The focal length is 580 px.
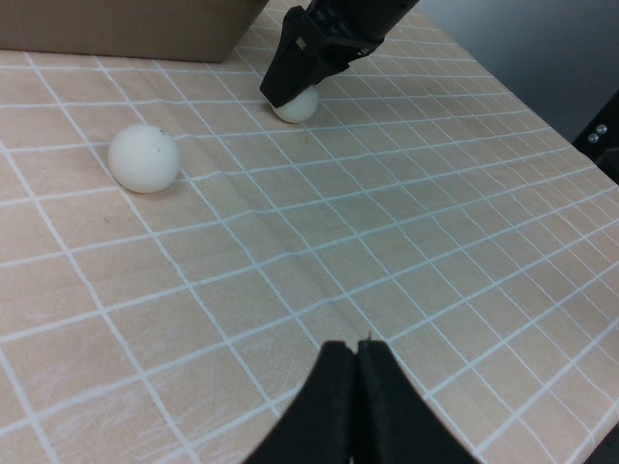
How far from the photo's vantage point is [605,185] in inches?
28.83

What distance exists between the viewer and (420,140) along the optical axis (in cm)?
57.5

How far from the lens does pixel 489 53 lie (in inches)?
43.89

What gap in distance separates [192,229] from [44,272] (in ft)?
0.283

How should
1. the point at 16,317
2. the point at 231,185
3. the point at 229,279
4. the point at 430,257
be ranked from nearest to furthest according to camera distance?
1. the point at 16,317
2. the point at 229,279
3. the point at 231,185
4. the point at 430,257

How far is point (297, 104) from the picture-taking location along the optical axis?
0.464 m

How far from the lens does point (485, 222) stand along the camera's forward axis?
0.514 m

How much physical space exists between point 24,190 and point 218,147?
0.138 metres

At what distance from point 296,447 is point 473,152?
576mm

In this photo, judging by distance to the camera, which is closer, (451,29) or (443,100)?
(443,100)

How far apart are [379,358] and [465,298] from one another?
0.326 meters

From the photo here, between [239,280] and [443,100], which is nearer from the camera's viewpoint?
[239,280]

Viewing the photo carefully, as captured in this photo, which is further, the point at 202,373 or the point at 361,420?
the point at 202,373

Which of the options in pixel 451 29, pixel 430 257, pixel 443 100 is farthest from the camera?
pixel 451 29

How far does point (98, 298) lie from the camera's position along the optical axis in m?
0.283

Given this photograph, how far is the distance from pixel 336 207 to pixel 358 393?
335 millimetres

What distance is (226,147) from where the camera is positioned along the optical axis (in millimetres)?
419

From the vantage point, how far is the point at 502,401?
1.161 ft

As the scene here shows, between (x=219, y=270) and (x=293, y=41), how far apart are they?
0.183 metres

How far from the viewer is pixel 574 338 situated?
17.37 inches

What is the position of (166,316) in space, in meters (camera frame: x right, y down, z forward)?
(-0.070, 0.042, 0.292)

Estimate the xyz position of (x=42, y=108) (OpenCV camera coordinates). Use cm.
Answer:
(-16.1, -7.5, 36.4)

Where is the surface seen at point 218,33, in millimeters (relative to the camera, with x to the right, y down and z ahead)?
(-70, -155, 463)
